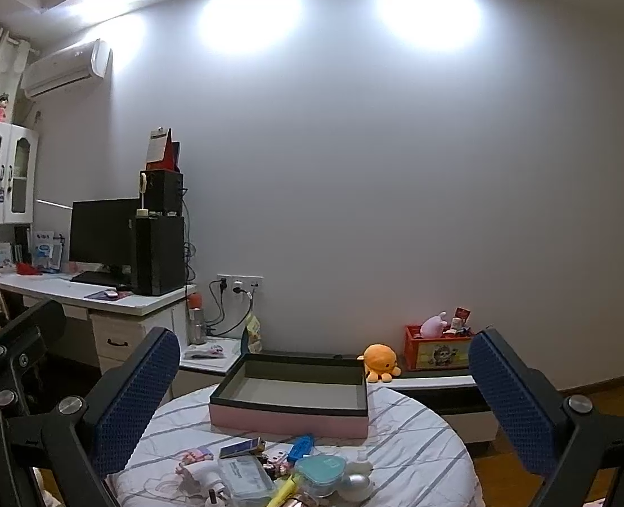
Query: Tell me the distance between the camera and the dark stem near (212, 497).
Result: 0.30 m.
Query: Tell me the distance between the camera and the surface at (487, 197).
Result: 1.57 m.
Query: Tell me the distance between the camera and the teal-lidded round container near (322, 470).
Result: 0.36 m.
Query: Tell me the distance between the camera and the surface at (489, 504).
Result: 0.95 m.
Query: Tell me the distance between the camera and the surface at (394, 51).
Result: 1.56 m.
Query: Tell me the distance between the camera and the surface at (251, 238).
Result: 1.72 m.
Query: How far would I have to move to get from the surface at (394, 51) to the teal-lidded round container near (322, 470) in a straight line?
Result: 1.83 m.
